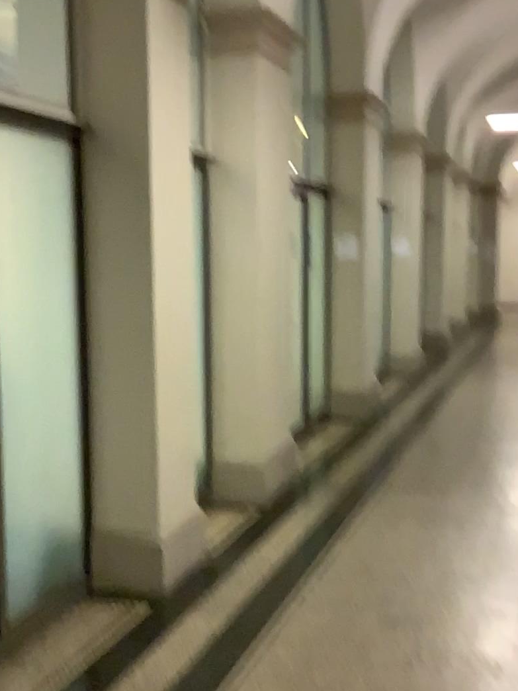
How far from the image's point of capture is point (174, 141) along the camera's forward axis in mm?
4981

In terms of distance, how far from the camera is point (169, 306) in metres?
5.00

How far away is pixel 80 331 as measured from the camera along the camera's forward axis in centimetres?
487

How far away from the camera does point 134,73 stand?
4802 millimetres

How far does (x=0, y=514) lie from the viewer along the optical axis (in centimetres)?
420

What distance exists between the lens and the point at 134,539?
5.00 m

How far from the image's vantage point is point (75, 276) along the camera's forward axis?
485 centimetres

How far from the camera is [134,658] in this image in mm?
4354

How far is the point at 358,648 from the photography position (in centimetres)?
440
